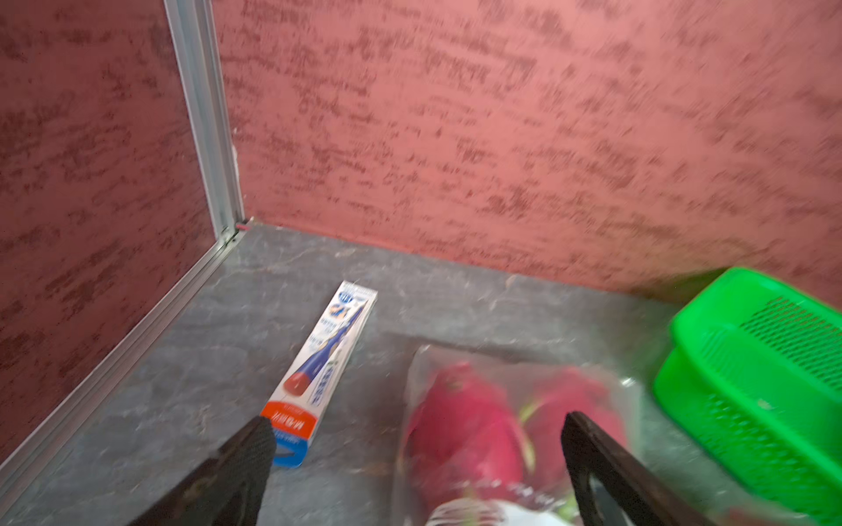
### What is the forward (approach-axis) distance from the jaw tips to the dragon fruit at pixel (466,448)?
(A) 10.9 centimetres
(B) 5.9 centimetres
(B)

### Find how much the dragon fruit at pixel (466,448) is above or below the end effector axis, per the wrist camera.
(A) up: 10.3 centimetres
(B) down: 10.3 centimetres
(B)

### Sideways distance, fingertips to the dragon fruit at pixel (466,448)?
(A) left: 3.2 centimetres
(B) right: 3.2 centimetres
(B)

